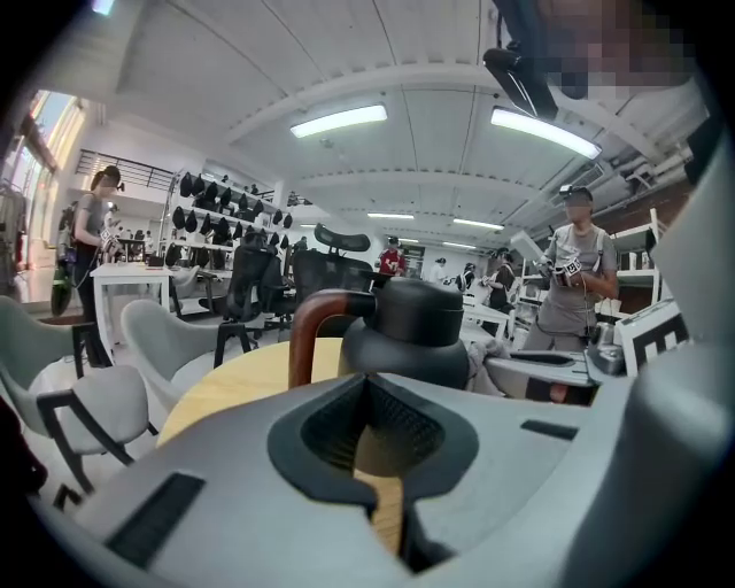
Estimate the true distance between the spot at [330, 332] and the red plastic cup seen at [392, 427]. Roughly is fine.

I can't see the red plastic cup here.

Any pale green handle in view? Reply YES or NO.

NO

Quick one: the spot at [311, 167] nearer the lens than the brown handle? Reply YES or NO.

NO

